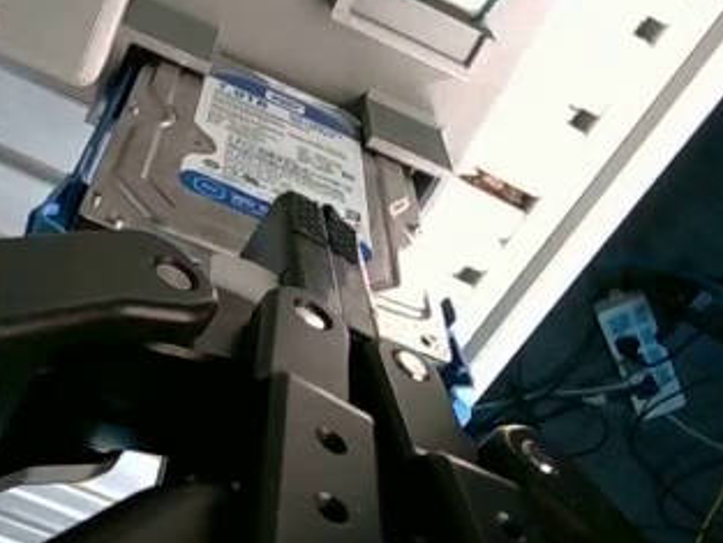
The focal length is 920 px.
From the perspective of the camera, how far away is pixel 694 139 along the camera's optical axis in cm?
126.8

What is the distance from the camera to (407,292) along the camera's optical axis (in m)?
0.256

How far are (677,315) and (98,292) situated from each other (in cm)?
138.2

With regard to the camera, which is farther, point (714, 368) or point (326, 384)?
point (714, 368)

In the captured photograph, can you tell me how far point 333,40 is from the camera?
0.345 meters

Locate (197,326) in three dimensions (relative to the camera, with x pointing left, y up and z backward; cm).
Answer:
(2.0, -0.7, -11.0)

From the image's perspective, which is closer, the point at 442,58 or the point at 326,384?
the point at 326,384

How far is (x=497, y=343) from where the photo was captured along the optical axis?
0.427 metres

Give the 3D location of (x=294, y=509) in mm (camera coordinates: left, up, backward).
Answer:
(6, -21, -81)

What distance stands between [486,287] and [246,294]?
0.291m

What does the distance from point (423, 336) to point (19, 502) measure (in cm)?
31.6

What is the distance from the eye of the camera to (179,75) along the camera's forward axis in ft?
0.995

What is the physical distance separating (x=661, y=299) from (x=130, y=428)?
1363mm

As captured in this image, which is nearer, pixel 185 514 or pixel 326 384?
pixel 185 514

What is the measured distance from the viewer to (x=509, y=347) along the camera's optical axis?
427mm

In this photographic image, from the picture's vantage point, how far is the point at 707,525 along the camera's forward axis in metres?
1.635

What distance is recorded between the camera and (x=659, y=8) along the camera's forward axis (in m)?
0.357

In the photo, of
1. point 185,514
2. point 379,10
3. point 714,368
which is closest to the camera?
point 185,514

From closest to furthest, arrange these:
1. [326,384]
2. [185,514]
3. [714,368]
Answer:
1. [185,514]
2. [326,384]
3. [714,368]

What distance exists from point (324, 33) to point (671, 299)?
1.149 meters

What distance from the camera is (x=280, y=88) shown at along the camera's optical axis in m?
0.337

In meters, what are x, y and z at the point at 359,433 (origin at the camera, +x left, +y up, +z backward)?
(0.000, -0.018, -0.100)

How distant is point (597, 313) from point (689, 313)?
12.7 cm
